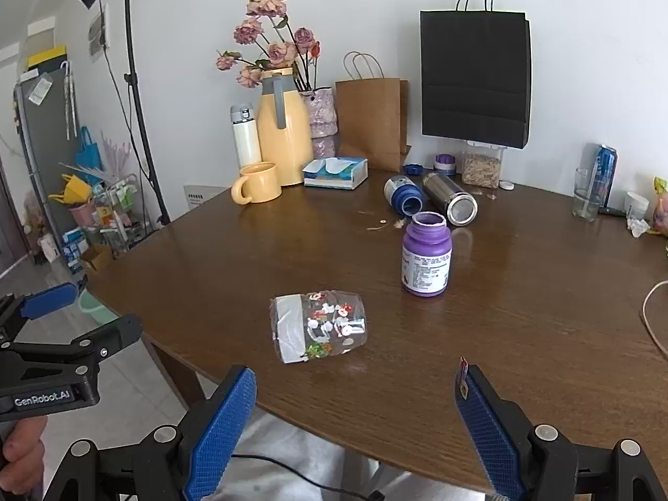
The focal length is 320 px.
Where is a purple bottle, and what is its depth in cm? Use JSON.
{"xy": [426, 248], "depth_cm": 37.6}
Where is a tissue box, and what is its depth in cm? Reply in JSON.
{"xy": [335, 172], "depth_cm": 70.4}
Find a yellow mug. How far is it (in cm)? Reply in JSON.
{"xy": [259, 176], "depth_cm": 68.2}
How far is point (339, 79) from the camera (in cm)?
83.0
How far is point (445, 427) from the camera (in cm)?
26.6
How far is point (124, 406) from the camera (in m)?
1.08
